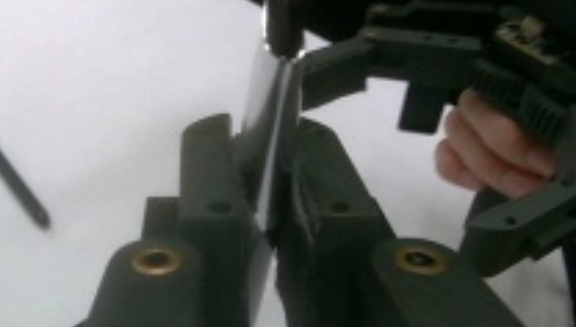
Tell me how far into the scene the point at (112, 126) sits, measured from the camera.
Answer:
About 36.3cm.
What distance is there between the point at (283, 37) and the point at (411, 42)?
Answer:
About 18.2cm.
Give me the range from the camera to the point at (62, 67).
Answer:
About 38.9cm.
Distance from camera to the point at (114, 156) minus distance to the point at (422, 109): what is it?
Answer:
About 6.6cm.
How far back from the lens is the point at (283, 37)?
Answer:
About 7.9cm.
What's the depth to the point at (411, 42)?
Answer:
About 25.1cm.
So how far away from us is the point at (40, 159) in this picture?
Answer:
About 31.8cm.
The point at (422, 109) and the point at (114, 156): distance?
Answer:
About 17.5cm.
